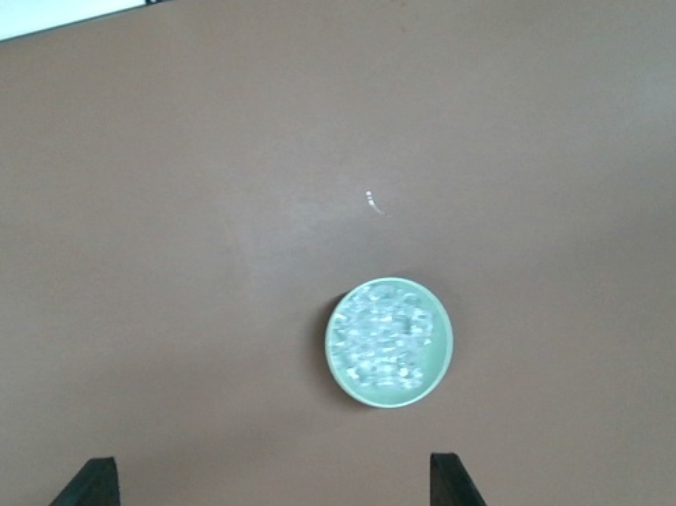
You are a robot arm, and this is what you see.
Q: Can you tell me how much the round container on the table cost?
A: I can't tell its price from the photo.
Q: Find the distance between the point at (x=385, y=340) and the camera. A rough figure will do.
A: approximately 568 millimeters
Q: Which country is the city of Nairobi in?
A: Kenya
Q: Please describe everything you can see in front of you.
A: A small, round, pale green bowl filled with clear, shiny pieces sits on a plain brown surface. The tips of two dark gripper fingers show at the bottom edge, and there is a bright area in the top left corner. A small white mark or glint is visible on the surface above the bowl.
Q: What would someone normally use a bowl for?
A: Holding food or small items
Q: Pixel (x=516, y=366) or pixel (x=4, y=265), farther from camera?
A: pixel (x=516, y=366)
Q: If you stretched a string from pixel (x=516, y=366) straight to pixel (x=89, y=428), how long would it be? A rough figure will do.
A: approximately 484 millimeters
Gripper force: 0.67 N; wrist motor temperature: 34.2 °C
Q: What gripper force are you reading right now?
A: My gripper force reading is 0.67 N.
